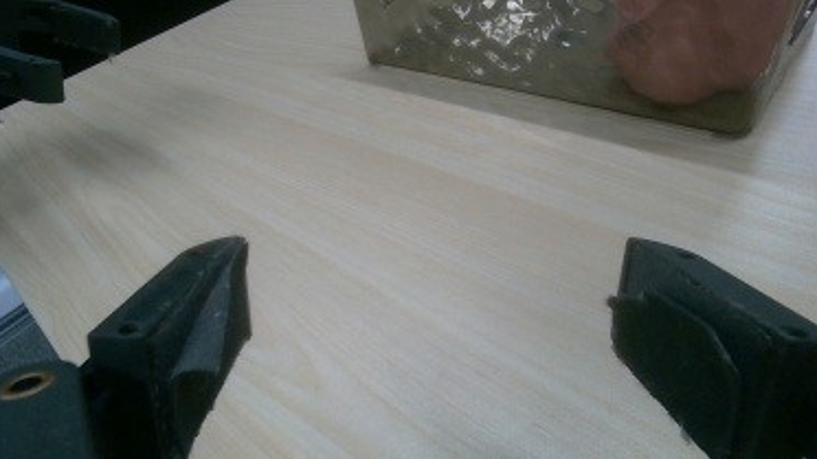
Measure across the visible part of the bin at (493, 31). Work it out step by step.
Physical size ~ 25.3 cm
Edge pixels: (367, 51), (789, 51)
Apparent size = 789 - 367 = 422 px
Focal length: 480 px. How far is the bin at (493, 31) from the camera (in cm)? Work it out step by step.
Depth = focal length * physical size / apparent size = 480 * 25.3 / 422 = 28.8 cm
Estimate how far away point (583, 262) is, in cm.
19.4
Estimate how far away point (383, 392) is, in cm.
17.1
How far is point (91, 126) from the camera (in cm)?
40.1
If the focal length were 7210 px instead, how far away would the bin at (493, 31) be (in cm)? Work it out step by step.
Depth = focal length * physical size / apparent size = 7210 * 25.3 / 422 = 432.3 cm
